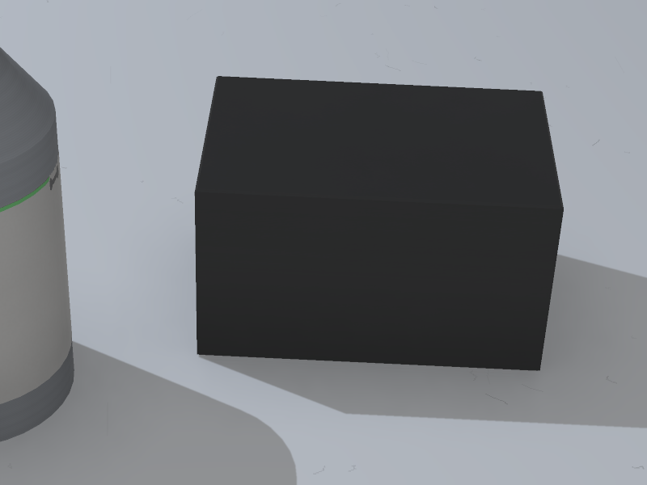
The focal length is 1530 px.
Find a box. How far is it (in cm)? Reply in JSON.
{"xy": [376, 224], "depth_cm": 48.3}
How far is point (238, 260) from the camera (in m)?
0.49
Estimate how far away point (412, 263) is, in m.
0.49
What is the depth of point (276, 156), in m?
0.50
